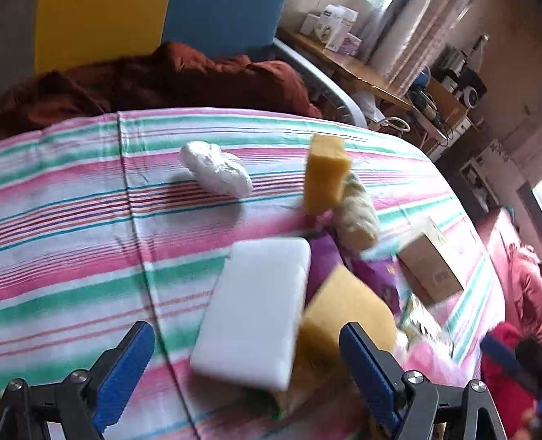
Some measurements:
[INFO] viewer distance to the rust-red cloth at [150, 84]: 43 centimetres
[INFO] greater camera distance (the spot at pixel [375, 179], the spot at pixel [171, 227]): the spot at pixel [375, 179]
